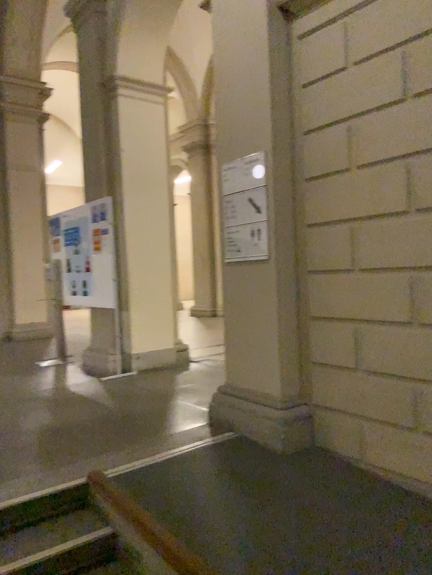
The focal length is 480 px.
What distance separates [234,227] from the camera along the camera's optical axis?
313 cm

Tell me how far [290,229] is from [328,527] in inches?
65.7

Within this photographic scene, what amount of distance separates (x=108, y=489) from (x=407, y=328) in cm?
171

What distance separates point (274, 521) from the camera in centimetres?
216

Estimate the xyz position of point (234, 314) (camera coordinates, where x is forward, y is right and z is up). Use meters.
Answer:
(3.18, 0.13, -0.22)

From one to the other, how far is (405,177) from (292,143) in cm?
79

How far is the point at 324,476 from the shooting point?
8.43ft

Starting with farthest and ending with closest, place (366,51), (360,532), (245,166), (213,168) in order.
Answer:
(213,168) > (245,166) > (366,51) > (360,532)

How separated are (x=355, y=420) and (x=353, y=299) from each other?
694 millimetres

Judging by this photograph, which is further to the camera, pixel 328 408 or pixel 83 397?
pixel 83 397

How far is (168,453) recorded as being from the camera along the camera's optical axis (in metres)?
2.81

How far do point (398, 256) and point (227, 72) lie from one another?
1700 millimetres

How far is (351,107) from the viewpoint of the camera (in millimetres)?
2646

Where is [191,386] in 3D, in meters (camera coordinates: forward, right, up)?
(4.48, -0.22, -0.99)

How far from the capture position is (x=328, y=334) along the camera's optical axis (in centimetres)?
286

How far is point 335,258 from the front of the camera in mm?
2791

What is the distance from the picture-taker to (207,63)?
130 inches

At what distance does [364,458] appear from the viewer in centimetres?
267

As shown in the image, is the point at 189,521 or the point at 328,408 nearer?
the point at 189,521

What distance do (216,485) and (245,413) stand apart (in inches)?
27.2

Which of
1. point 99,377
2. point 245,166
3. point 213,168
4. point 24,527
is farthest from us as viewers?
point 99,377

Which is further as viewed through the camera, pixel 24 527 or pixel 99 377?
pixel 99 377

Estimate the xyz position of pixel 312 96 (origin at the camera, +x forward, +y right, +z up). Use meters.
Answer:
(2.87, 0.59, 1.11)
